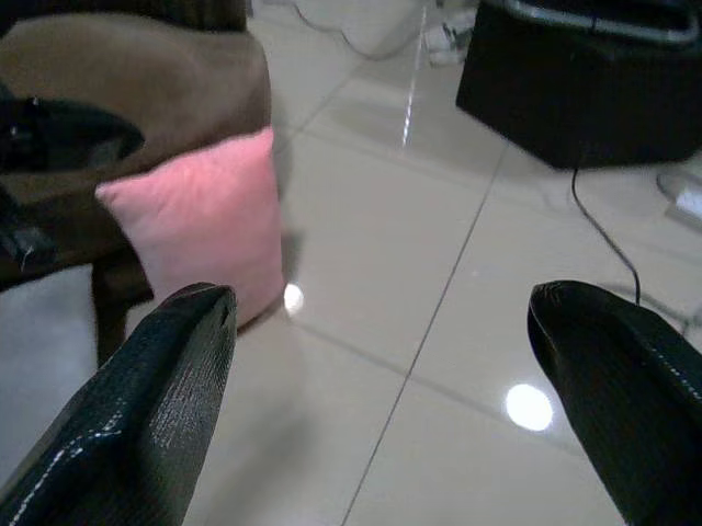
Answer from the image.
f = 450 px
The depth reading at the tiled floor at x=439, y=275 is 96.5 centimeters.
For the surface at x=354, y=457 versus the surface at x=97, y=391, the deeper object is the surface at x=354, y=457.
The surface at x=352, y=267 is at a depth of 97.0 centimeters.
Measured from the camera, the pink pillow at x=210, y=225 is 63.8 centimeters away.
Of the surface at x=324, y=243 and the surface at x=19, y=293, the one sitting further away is the surface at x=324, y=243.
